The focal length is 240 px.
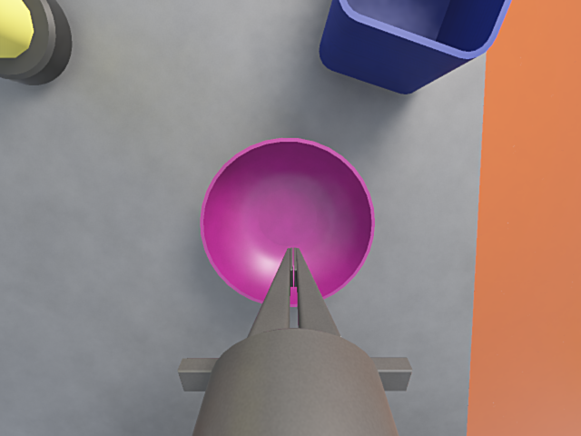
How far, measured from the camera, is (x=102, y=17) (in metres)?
0.227

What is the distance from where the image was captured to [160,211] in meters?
0.268

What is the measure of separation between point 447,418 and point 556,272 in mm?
1467

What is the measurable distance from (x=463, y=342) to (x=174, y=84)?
1.482ft

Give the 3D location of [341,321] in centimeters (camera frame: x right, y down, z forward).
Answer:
(6.4, 12.8, 30.3)

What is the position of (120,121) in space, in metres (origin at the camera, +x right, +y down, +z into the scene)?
(-0.172, -0.098, 0.247)

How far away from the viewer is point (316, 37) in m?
0.235

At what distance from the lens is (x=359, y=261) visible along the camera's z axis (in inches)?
9.25

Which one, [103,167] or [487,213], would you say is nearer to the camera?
[103,167]

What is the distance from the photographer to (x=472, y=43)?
178mm

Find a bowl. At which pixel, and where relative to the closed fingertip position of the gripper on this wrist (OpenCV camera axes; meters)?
[285,213], offset (-0.008, -0.032, 0.087)

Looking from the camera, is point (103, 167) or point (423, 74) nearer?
point (423, 74)

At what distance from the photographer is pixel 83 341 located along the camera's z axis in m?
0.301

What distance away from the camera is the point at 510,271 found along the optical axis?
1.247m

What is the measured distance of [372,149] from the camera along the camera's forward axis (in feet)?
0.850

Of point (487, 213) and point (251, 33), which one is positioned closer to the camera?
point (251, 33)

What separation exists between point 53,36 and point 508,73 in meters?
1.485

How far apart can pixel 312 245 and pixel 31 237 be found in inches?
12.32
